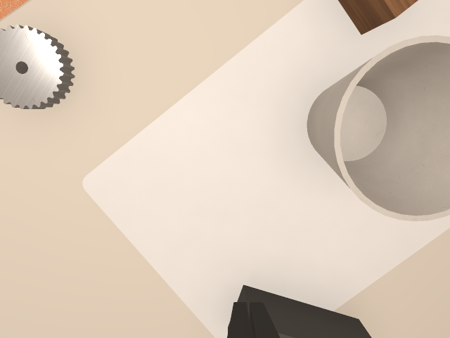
**from the fingertips, is the cup under 100 mm away
Write 1 for yes and 0 for no.**
0

**how much further does the gripper need to advance to be level with the point at column 195, row 267
(Unit: mm)**
Around 151 mm

**Do I correct left or right to get aligned with the gear?**
Left

**The point at column 315, row 129 — left of the gripper or not? Write 1 for yes and 0 for no.**
0

**Compute the distance along the gripper's forward axis from the finger tips to the gear. (Unit: mm)**
Around 128 mm

**Before approaching the point at column 58, row 199, how far must I move horizontally and vertically to be lined up? (Unit: mm)**
Left 136 mm and up 4 mm

